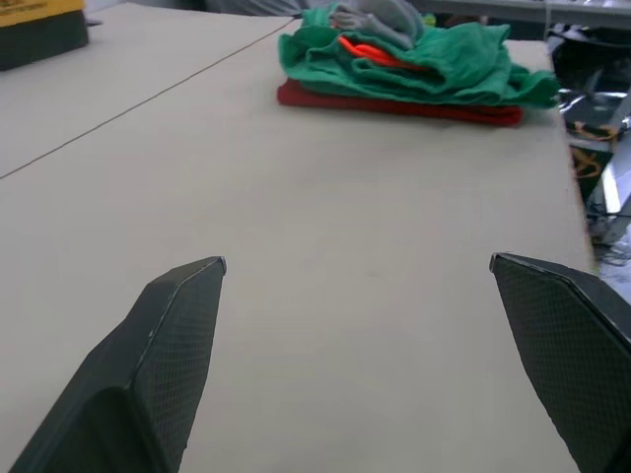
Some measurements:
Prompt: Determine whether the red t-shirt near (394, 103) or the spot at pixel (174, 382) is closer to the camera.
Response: The spot at pixel (174, 382)

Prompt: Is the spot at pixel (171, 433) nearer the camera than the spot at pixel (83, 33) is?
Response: Yes

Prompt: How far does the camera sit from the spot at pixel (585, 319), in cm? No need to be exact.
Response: 7 centimetres

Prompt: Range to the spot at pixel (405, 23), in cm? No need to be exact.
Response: 39 centimetres

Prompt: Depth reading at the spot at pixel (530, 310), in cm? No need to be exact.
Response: 8 centimetres

